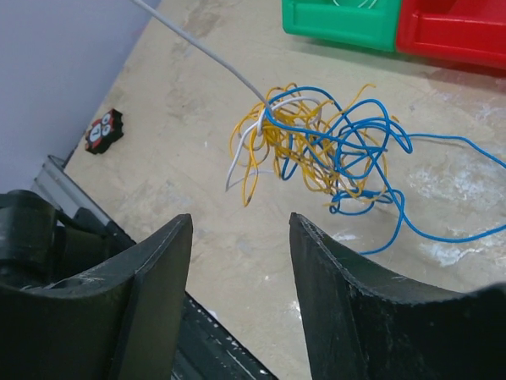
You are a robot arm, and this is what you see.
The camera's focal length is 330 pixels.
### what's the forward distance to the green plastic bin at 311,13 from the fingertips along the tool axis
23.3 cm.

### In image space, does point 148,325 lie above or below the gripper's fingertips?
Below.

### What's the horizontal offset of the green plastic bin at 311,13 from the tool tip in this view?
Right by 6.5 cm.

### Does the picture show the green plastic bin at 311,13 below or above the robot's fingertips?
Above.

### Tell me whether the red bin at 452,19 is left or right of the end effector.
Right.

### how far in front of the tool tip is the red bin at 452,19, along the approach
14.6 cm.

